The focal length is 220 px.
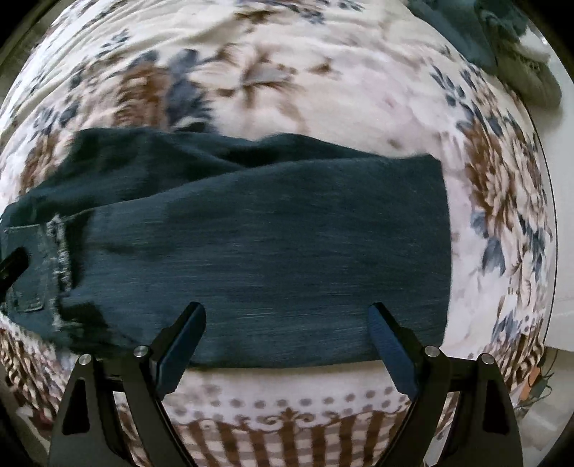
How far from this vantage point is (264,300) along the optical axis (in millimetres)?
132

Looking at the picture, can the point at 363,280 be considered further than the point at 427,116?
No

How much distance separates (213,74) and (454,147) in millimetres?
264

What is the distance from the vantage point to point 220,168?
0.151m

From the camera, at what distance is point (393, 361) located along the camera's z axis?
72mm

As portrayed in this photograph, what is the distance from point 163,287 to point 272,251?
0.080 meters

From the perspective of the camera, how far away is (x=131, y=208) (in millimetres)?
134

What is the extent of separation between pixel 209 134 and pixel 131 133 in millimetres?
78

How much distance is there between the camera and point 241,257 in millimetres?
136

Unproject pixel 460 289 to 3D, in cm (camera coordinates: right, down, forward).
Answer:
(17.8, 4.7, 16.9)

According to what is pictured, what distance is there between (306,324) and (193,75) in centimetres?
25.0

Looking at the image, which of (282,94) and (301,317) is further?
(282,94)

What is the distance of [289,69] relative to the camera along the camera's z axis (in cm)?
16.4

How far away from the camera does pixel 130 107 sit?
6.19 inches

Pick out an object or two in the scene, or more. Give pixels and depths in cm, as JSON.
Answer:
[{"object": "floral blanket", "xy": [287, 90], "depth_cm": 16.2}]

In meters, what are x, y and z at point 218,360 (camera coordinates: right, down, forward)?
(-0.046, 0.080, 0.130)

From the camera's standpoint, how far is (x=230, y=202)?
0.136 metres

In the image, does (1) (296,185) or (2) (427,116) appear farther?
(2) (427,116)
